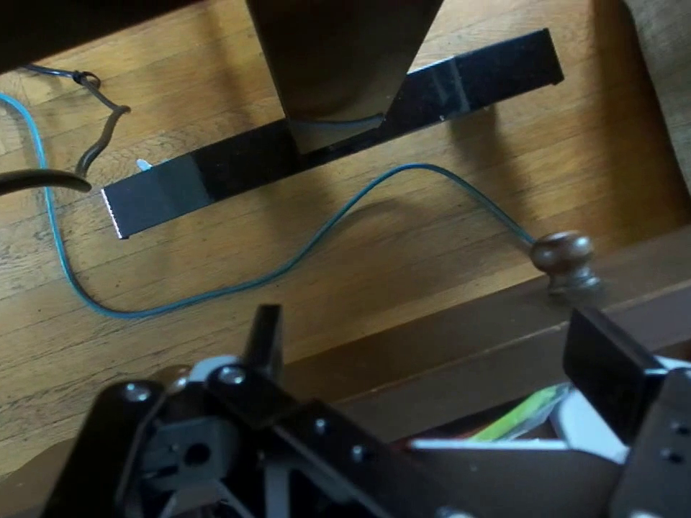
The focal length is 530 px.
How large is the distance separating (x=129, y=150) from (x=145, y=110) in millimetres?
66

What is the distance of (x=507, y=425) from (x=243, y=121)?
68.6 centimetres

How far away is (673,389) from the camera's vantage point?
0.371 ft

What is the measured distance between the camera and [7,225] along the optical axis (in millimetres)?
803

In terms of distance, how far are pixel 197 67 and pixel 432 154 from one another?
0.38m

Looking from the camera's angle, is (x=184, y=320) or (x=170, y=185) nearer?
(x=170, y=185)

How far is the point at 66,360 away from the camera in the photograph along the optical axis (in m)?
0.82

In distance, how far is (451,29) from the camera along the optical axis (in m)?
0.81

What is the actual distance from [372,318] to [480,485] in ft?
2.44

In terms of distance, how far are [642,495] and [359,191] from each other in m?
0.75

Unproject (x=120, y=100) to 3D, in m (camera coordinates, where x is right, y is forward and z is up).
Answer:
(-0.346, 0.798, 0.244)

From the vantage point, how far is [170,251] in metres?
0.81

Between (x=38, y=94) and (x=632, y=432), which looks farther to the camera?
(x=38, y=94)

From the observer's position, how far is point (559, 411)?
0.809 ft

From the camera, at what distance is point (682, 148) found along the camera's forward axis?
754 millimetres

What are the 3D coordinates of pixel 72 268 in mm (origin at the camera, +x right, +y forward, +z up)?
(-428, 809, -15)

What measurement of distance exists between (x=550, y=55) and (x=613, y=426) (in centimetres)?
65.5

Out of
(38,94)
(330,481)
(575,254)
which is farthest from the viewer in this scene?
(38,94)

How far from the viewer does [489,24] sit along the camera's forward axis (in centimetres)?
80.6

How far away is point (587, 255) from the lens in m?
0.23

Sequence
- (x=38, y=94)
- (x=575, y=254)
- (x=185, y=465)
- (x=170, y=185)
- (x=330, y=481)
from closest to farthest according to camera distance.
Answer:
(x=330, y=481), (x=185, y=465), (x=575, y=254), (x=170, y=185), (x=38, y=94)

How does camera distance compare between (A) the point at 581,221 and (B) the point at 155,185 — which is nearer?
(B) the point at 155,185

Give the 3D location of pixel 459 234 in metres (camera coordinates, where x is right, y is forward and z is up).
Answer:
(0.176, 0.826, 0.037)
